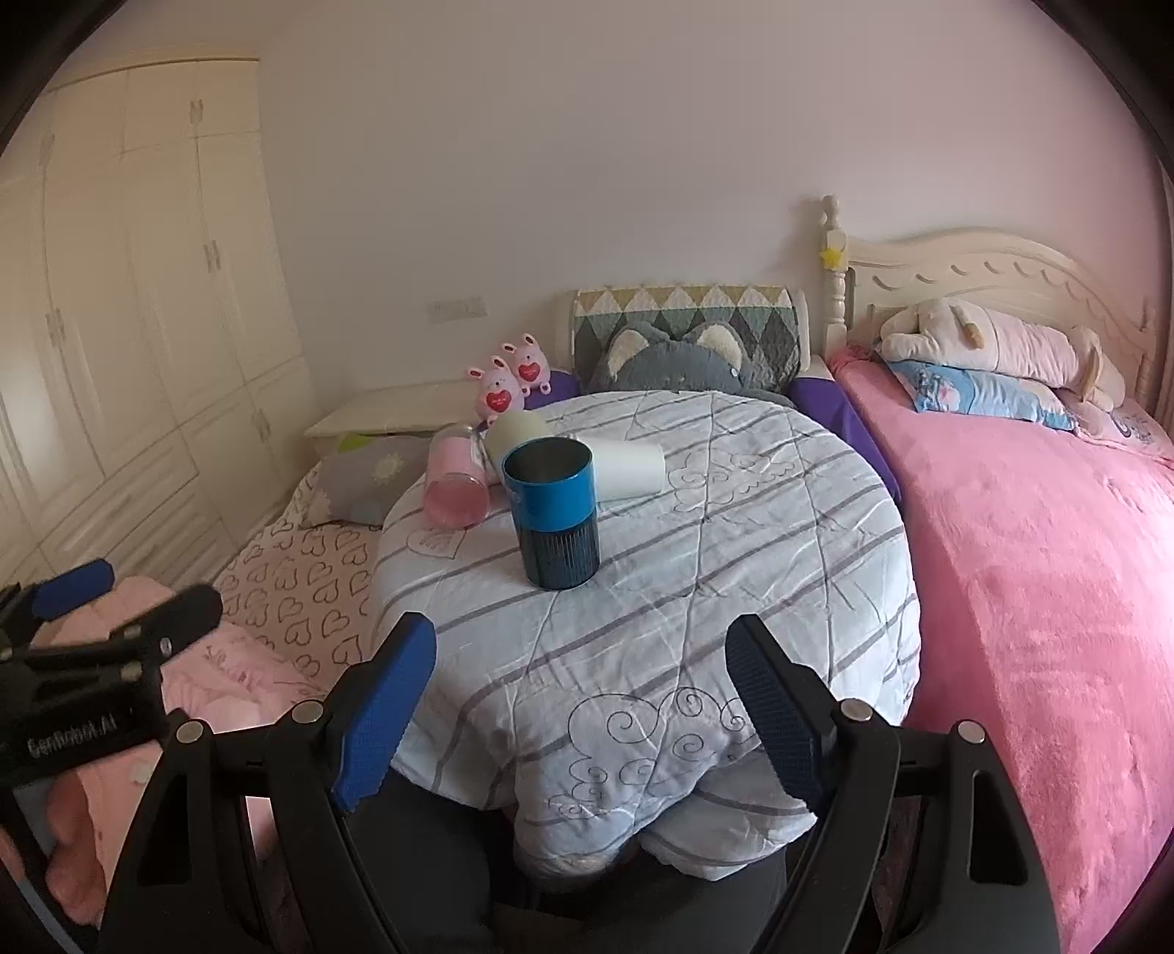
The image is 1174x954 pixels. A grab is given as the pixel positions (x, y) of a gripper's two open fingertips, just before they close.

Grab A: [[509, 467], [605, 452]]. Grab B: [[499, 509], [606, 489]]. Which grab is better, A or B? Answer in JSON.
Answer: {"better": "B", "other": "misses"}

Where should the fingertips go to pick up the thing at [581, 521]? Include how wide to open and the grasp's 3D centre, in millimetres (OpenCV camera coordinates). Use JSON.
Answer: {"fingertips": [[495, 506], [608, 484]], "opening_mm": 88, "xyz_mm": [-20, -6, 346]}

